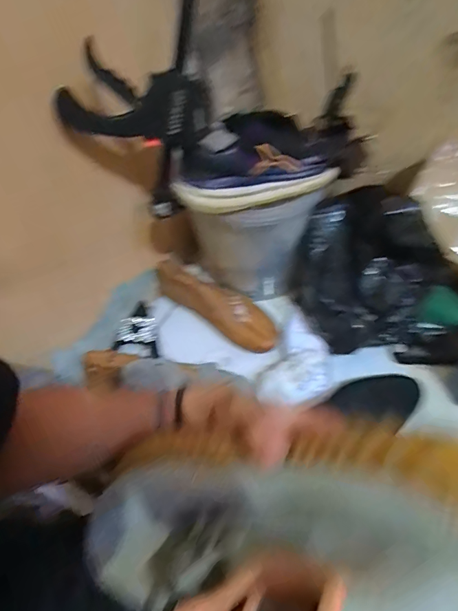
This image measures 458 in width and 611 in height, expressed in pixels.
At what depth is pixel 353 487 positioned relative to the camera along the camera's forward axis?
0.16 metres

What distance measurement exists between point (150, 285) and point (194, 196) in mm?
244

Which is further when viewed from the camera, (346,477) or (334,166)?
(334,166)

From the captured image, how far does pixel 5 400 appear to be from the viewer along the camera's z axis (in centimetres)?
28.3

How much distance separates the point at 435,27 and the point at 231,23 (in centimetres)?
29.4

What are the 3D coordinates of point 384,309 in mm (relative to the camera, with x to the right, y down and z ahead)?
(244, 6, 613)

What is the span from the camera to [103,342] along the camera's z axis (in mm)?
648

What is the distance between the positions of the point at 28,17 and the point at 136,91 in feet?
0.46

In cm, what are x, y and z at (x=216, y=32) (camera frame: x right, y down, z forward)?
(-1.9, -42.3, 60.4)

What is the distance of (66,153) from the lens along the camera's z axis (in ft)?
1.60

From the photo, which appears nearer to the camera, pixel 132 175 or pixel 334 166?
pixel 334 166

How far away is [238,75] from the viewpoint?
0.67 m

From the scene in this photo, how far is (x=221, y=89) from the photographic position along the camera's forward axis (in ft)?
2.23

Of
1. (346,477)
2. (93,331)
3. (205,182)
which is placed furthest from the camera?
(93,331)

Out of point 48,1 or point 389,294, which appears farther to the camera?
point 389,294

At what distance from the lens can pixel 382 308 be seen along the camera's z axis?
0.61 m

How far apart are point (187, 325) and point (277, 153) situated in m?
0.35

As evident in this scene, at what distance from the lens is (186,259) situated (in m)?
0.81

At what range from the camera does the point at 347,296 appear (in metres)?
0.61

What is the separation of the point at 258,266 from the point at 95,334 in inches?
11.46

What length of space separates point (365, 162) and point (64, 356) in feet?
1.74

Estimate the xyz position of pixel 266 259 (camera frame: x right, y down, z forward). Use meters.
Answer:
(0.062, -0.077, 0.649)

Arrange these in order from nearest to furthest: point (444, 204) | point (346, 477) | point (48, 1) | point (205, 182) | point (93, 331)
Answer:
point (346, 477)
point (48, 1)
point (205, 182)
point (444, 204)
point (93, 331)
